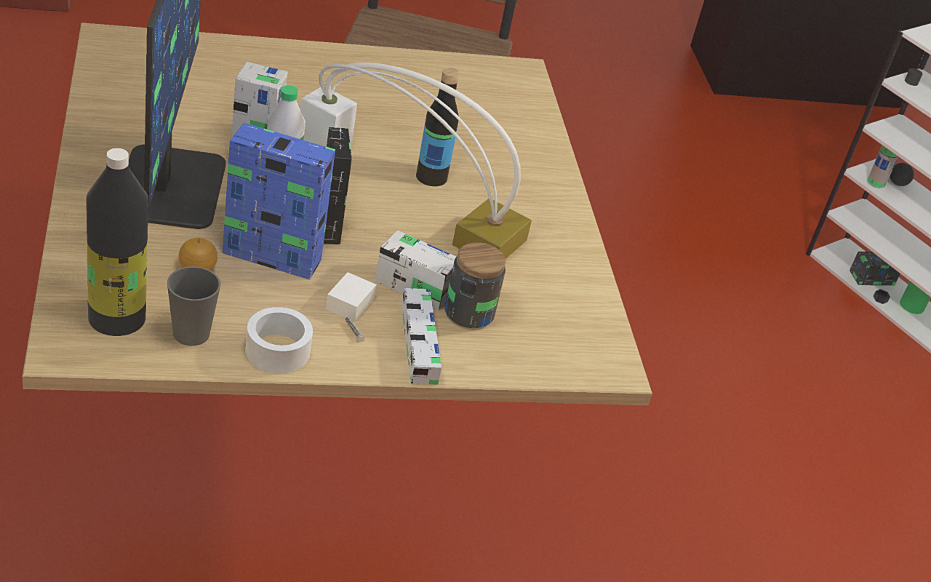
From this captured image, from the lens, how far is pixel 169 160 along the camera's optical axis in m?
2.380

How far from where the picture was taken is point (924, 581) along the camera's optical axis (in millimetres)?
3135

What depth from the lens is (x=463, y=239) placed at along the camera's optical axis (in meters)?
2.388

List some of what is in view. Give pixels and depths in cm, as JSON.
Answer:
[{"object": "monitor", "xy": [181, 169], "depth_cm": 243.4}, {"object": "jar", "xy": [475, 285], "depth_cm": 218.2}]

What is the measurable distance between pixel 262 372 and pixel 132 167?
0.551 m

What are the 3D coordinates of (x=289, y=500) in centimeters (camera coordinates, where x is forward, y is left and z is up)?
(300.7, 39.1, -46.3)

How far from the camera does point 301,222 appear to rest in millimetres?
2205

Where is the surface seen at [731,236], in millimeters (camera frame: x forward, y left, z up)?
(4071, -798, 165)

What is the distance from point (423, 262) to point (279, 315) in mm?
262

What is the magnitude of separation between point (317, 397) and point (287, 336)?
1.125 meters

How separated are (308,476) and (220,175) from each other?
2.930 ft

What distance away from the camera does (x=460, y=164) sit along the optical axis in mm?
2610

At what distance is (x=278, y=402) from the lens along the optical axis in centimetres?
323.0

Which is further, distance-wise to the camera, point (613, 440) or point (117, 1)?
point (117, 1)

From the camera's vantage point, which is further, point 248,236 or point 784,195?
point 784,195

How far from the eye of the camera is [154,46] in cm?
194.6

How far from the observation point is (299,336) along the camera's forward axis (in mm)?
2140

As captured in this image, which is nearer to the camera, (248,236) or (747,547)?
(248,236)
